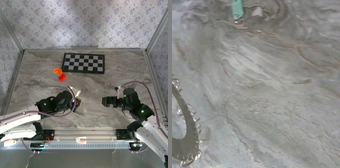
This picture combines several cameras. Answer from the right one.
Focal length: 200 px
* **wrist-cam gripper alignment to the tiny pale teal flat key at <237, 8>:** left 36mm and up 8mm
* **fingers to the tiny pale teal flat key at <237, 8> forward along the gripper's axis:** 305mm
